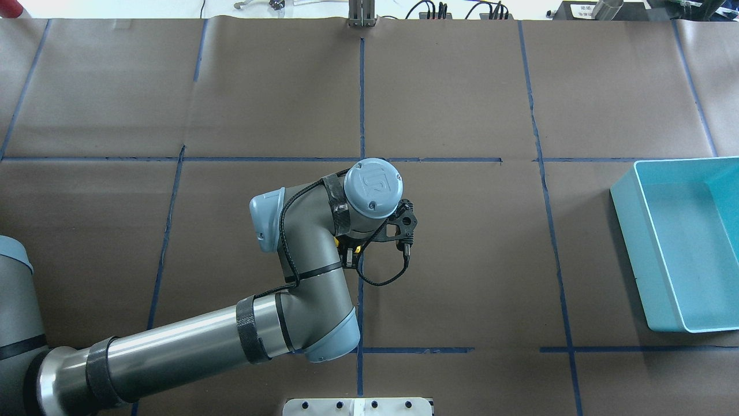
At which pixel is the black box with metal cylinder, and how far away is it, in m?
(582, 10), 1.099 m
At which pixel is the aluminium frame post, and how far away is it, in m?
(361, 13), 0.992 m
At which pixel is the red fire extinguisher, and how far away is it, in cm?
(8, 8), 114.1 cm
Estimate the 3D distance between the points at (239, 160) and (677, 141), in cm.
99.5
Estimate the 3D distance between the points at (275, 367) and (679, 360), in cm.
75.8
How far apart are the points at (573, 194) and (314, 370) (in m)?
0.640
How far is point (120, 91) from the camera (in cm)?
95.5
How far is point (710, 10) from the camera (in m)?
1.108
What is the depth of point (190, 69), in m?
0.980
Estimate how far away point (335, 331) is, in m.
0.488
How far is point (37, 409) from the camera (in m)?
0.428
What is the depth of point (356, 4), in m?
0.969
